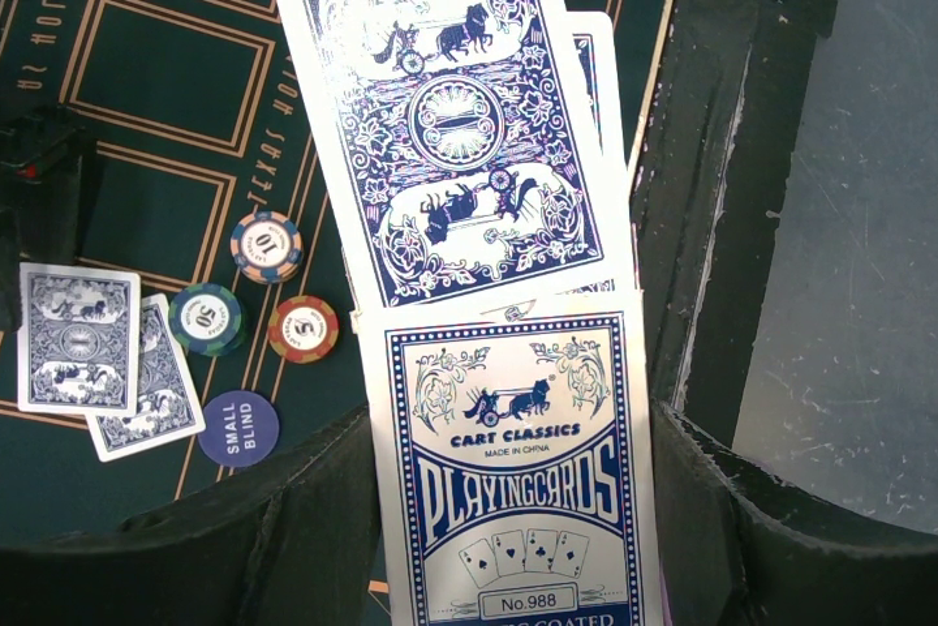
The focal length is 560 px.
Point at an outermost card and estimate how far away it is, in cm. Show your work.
Location: (78, 333)
Edge pixels: (76, 414), (80, 268)
Size in the image = sqrt((80 - 76)^2 + (414 - 268)^2) = 146 px
Physical size: about 8.7 cm
Depth = focal length * physical size / size in the image = 560 * 8.7 / 146 = 33.4 cm
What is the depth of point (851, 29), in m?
0.427
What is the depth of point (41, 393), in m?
0.327
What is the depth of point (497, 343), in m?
0.127
